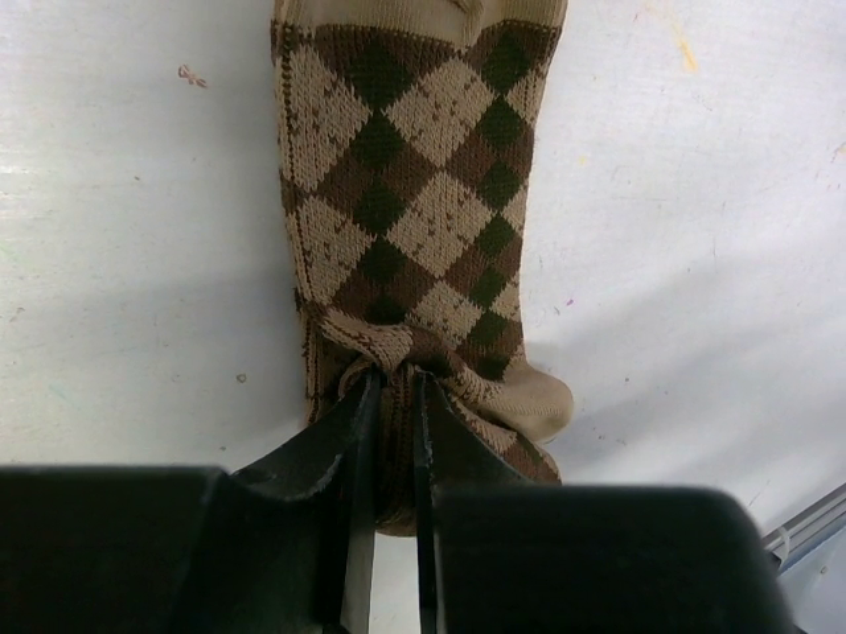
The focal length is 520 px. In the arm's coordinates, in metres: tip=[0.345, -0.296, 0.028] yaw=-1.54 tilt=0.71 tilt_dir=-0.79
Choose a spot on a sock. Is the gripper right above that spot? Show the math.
Sock: pixel (410, 98)
Where the gripper would land: (400, 381)
Gap right in the picture ≈ 0.006 m
Gap up in the picture ≈ 0.076 m
Picture right, in the arm's axes = (cos(yaw), sin(yaw)) = (cos(-1.54), sin(-1.54)) = (0.031, -1.000)
Picture up, in the arm's axes = (-sin(yaw), cos(yaw)) = (1.000, 0.031)
Move = gap right × picture right + gap up × picture up = 0.006 × (0.031, -1.000) + 0.076 × (1.000, 0.031) = (0.076, -0.004) m
Target = tip + move = (0.345, -0.296) + (0.076, -0.004) = (0.421, -0.300) m
Length of the move = √(0.076² + (-0.004)²) = 0.076 m
Lined up (within 0.02 m)? 0.076 ≥ 0.02, so no
